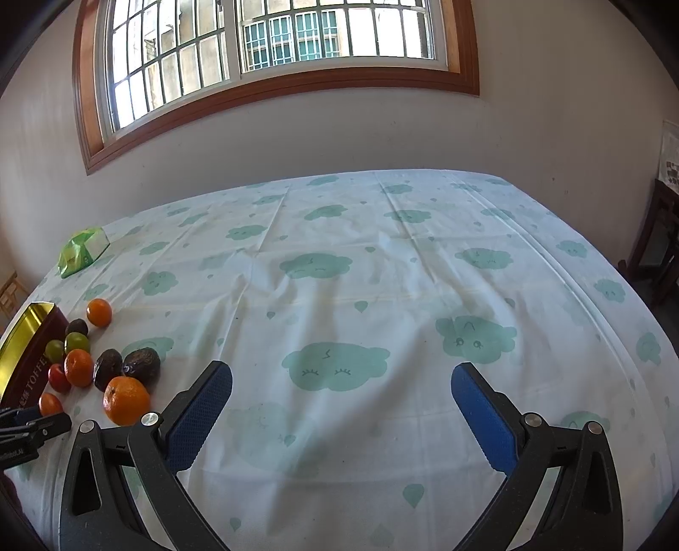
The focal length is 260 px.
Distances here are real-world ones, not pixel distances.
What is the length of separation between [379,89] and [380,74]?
0.047 meters

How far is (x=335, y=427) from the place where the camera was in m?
0.138

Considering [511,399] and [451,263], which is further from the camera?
[451,263]

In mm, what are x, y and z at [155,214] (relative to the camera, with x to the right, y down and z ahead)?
(-473, -185, 523)

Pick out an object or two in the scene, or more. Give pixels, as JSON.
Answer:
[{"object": "barred window", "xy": [272, 43]}]

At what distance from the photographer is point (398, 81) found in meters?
0.564

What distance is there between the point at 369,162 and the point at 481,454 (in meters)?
0.777

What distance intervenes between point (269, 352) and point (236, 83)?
0.884m

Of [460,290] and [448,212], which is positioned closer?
[460,290]

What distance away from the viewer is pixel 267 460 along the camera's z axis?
0.121m

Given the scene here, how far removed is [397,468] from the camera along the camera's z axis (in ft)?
0.374

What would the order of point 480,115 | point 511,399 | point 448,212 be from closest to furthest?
point 511,399
point 448,212
point 480,115

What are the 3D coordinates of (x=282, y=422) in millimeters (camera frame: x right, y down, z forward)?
(-35, 82, 141)

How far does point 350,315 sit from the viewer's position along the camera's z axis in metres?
0.209

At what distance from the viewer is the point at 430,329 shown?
19.0 cm

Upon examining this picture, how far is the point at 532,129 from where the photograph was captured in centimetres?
60.4

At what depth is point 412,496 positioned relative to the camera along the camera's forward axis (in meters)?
0.100

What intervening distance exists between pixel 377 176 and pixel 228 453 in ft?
1.763
